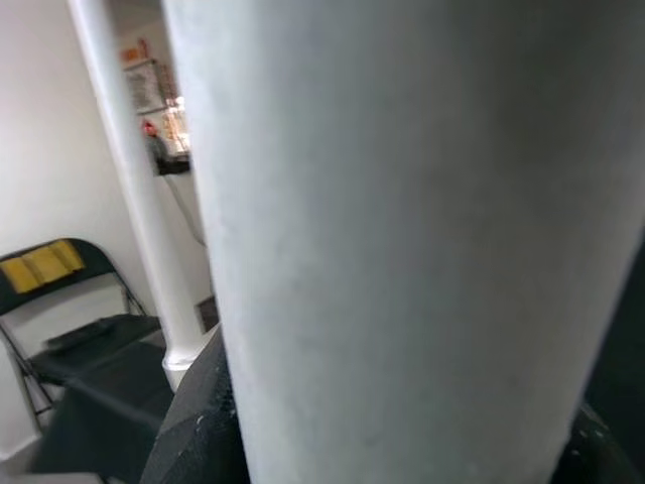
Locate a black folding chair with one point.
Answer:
[71, 332]

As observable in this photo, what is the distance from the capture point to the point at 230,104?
0.059 metres

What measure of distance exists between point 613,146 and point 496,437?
0.047m

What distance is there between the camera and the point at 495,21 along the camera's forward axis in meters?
0.051

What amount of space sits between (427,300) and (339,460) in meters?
0.029

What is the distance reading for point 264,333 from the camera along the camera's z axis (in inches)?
2.45

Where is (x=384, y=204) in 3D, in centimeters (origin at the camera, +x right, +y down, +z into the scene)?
(0.9, -0.4, 5.7)

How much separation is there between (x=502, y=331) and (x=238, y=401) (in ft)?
0.139

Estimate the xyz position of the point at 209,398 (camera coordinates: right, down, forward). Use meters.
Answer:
(-0.018, 0.026, 0.064)

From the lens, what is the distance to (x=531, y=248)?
0.059 m

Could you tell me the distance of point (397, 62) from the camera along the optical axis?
0.057m

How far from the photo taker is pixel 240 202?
61mm

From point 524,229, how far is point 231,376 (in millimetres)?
52

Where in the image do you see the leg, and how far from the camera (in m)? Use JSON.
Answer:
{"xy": [402, 203], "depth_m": 0.058}

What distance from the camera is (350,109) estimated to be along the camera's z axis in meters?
0.056

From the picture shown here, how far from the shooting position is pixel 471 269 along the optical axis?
2.29 inches
